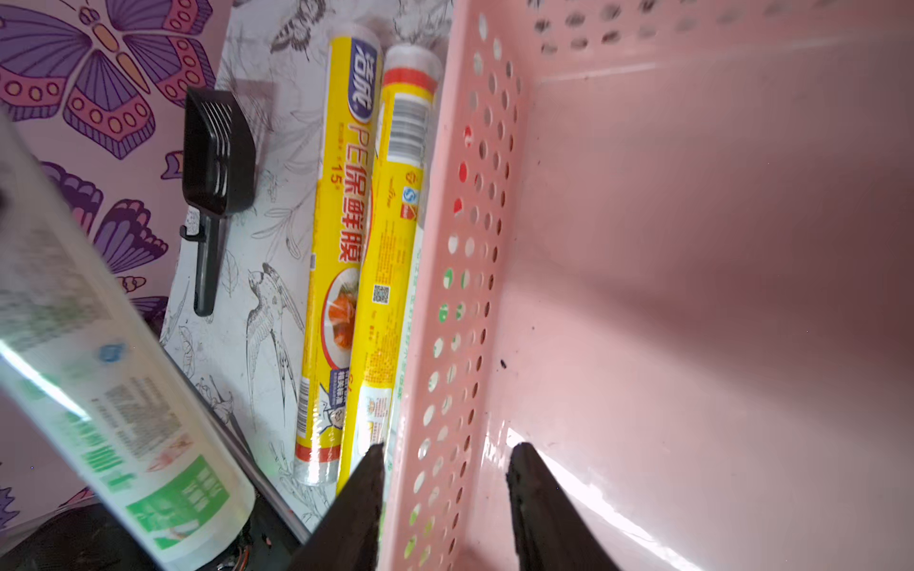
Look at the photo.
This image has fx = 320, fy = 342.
Q: how much distance between gripper fingers and the black slotted scoop at pixel (218, 153)
[cm] Just the number.
A: 36.1
